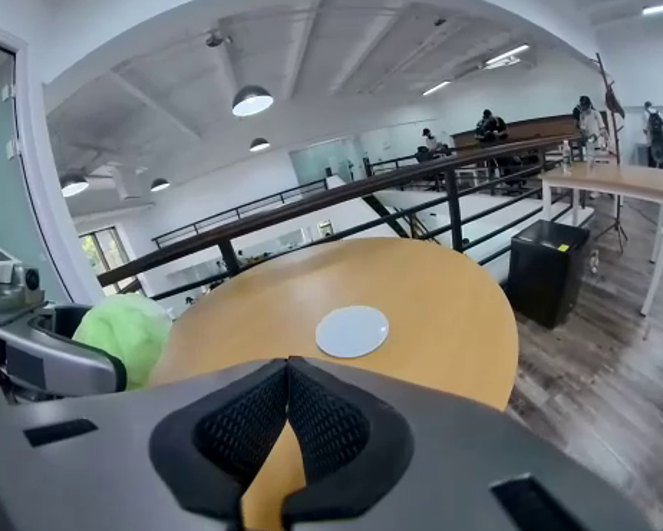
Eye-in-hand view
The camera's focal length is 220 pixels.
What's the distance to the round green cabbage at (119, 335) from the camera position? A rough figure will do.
10cm

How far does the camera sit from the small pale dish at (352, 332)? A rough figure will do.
46cm

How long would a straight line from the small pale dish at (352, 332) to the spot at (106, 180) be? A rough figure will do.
499cm

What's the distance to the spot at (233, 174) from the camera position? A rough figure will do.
547cm

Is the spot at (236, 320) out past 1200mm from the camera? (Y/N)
N

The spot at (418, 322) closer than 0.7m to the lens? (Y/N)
Y

